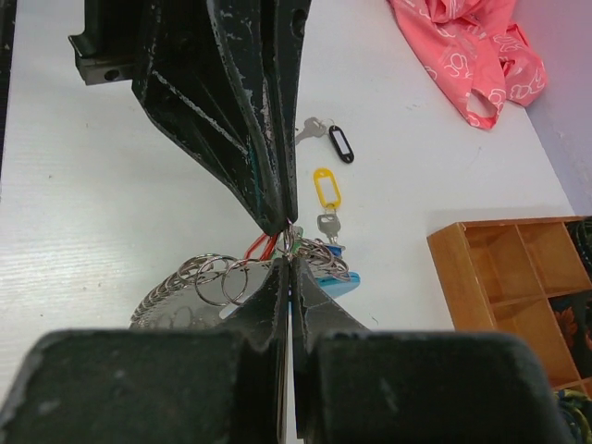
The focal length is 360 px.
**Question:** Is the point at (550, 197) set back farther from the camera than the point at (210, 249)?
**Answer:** Yes.

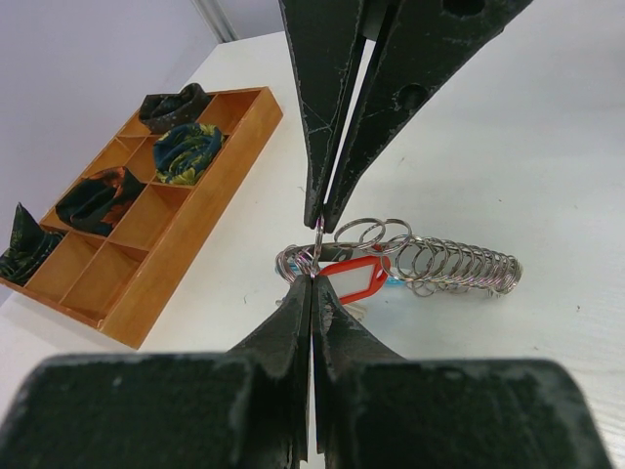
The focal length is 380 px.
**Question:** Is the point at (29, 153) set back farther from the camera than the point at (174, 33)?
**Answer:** No.

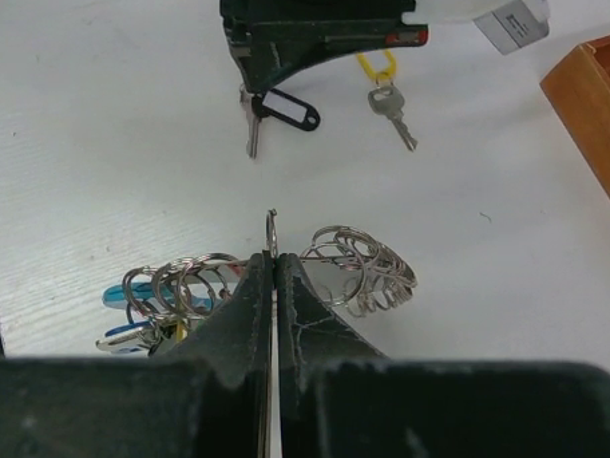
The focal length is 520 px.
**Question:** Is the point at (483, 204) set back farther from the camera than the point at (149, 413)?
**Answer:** Yes.

